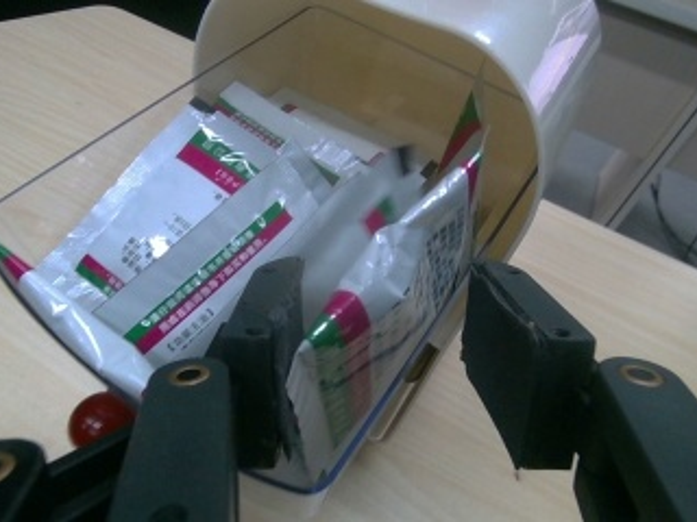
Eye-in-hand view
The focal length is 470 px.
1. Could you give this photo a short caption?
Robot gripper reaching toward a bin of sachets
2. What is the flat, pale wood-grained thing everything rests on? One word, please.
Table
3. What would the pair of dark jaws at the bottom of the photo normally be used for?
Gripping and picking things up
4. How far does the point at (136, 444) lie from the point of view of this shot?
around 5 centimeters
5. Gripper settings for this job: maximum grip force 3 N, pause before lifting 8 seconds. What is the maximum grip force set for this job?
The maximum grip force is set to 3 N.
